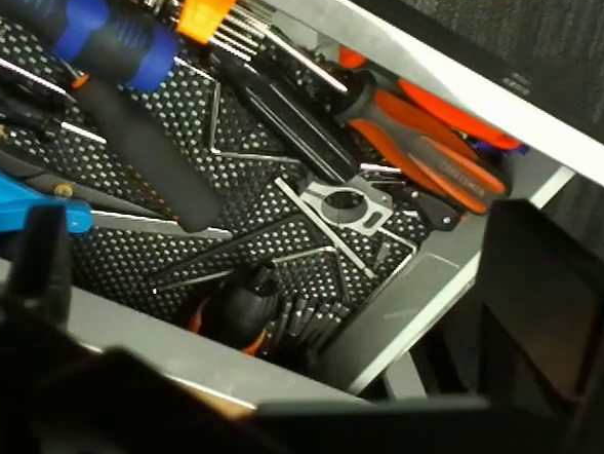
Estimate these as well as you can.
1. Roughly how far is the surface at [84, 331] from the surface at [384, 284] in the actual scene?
About 20.8 cm apart.
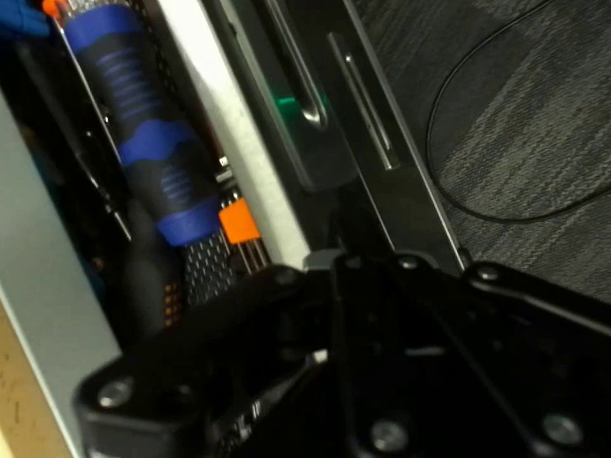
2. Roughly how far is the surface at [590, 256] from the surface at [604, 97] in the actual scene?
About 28.1 cm apart.
